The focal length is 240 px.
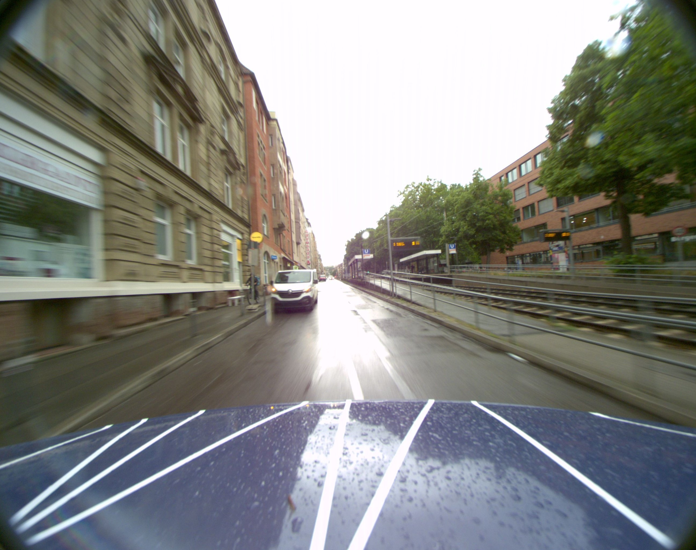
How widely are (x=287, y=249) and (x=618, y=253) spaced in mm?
30759

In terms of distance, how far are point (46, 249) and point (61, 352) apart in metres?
2.24

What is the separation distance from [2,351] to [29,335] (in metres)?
0.95

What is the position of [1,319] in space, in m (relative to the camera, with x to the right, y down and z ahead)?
(-5.55, 0.66, 3.89)

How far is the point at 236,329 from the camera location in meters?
7.37

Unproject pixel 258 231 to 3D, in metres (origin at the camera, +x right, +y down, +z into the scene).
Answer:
(-7.22, -3.69, 19.42)

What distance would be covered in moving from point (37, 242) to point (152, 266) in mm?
2225

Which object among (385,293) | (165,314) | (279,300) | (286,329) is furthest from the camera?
(385,293)

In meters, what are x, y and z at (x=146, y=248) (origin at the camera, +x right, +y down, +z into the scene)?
(-6.01, -0.88, 7.24)

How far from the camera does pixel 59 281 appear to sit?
518cm

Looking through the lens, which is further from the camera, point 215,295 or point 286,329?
point 215,295

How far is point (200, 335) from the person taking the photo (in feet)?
21.9

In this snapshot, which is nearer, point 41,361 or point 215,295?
point 41,361

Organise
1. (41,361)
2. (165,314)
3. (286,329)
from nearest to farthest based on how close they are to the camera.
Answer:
(41,361) < (286,329) < (165,314)

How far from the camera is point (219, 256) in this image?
1167 centimetres

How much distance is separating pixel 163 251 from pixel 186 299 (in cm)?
182

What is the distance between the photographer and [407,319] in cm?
889

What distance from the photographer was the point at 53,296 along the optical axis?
4.69m

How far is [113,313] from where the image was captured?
19.1 feet

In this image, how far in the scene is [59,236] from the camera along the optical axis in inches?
237

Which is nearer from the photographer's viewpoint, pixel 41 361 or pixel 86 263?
pixel 41 361

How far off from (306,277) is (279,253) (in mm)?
15874

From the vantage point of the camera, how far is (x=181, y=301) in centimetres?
870
